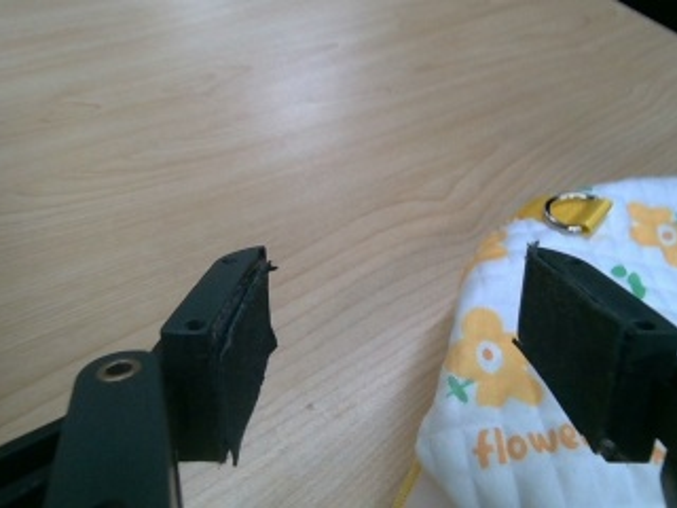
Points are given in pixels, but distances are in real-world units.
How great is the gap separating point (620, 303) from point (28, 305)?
214mm

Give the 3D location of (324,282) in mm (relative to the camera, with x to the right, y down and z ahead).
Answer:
(-6, 13, 217)

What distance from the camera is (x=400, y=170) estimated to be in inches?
10.58

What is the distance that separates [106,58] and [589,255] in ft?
1.003

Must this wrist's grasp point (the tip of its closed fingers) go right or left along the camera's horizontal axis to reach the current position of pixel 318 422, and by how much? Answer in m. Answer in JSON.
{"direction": "left", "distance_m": 0.020}

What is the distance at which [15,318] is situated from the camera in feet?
0.625

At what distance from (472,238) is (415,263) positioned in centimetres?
3.8

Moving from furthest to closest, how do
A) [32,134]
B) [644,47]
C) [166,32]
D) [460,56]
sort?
[644,47]
[460,56]
[166,32]
[32,134]

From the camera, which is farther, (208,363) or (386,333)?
(386,333)

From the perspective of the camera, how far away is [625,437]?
6.8 cm

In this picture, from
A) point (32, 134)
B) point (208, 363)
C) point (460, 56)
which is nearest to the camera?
point (208, 363)

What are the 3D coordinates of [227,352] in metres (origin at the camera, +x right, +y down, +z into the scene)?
(-0.017, 0.016, 0.073)

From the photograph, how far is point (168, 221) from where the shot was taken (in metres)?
0.228

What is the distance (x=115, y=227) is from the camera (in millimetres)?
223

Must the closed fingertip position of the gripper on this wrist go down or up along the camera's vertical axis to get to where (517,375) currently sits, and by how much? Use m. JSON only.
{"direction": "down", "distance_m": 0.027}

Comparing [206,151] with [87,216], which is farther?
[206,151]

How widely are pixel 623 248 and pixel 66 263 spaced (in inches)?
9.10

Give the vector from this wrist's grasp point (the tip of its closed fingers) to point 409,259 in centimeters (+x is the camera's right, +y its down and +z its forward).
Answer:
(2.4, -0.5, 11.7)

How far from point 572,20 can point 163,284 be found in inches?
16.60

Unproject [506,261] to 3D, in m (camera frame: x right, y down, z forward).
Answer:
(0.057, 0.003, 0.154)

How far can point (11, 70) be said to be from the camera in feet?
0.929

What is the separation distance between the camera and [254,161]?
0.259m

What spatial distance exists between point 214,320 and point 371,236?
171 millimetres

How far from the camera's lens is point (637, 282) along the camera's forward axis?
0.517 ft

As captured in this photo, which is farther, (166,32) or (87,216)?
(166,32)

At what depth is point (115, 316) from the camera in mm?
196

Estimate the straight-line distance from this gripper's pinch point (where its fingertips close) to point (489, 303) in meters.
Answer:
0.047
